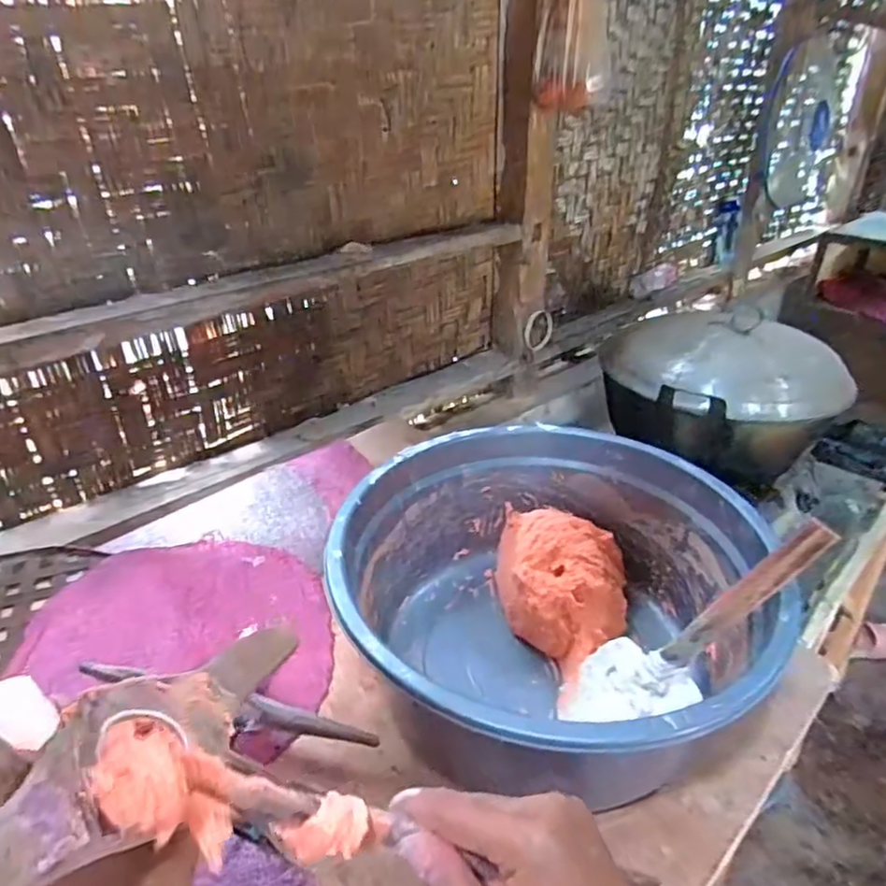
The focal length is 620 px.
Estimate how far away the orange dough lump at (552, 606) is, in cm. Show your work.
Endpoints: (563, 510), (563, 683)
Real size ~ 19.6 cm
Size in the image = 683 - 510 = 173 px
Distance from the camera = focal length * real size / size in the image = 620 * 19.6 / 173 = 70.2 cm
